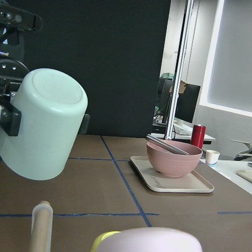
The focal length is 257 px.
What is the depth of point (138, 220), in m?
0.593
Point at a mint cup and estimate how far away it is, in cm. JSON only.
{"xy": [42, 122], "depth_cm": 25.5}
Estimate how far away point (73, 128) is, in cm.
27.8
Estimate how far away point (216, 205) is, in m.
0.720
